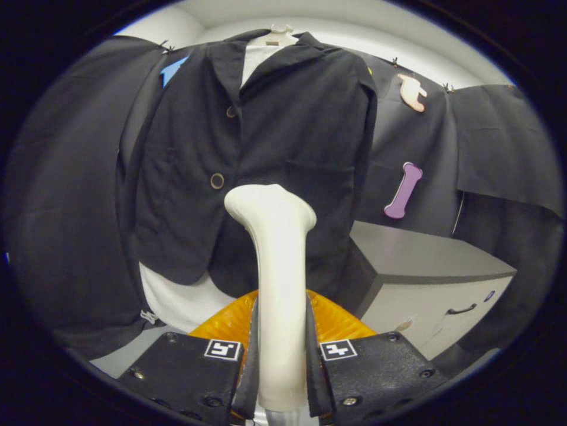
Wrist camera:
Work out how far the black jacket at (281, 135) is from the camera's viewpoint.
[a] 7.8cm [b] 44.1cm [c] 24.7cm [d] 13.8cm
c
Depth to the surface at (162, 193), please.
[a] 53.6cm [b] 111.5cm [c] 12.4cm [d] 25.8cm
d
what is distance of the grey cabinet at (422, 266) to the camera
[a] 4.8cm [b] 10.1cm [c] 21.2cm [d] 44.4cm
c
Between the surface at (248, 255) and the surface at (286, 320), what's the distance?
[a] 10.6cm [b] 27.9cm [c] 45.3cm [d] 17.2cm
d
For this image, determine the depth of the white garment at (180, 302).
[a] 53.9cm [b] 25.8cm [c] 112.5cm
b
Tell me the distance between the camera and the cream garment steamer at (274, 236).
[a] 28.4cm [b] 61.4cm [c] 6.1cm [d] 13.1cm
d
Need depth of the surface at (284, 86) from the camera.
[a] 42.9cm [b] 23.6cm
b
